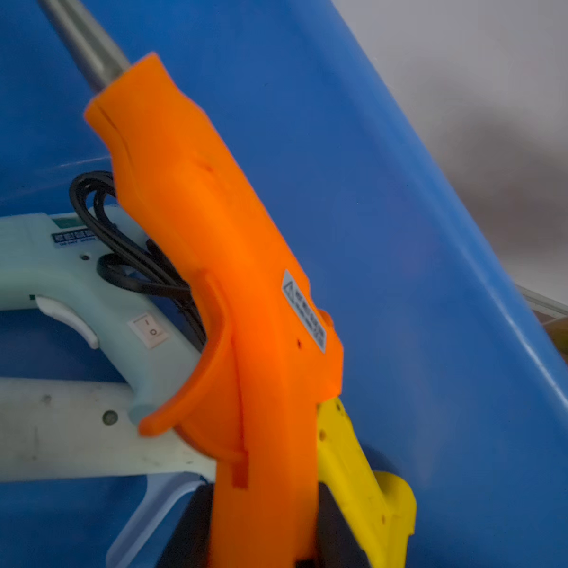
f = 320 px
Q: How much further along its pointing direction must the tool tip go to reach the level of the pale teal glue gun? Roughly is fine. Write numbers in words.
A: Six centimetres.
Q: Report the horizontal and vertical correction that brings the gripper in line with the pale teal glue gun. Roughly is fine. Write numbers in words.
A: Left: ten centimetres; up: five centimetres.
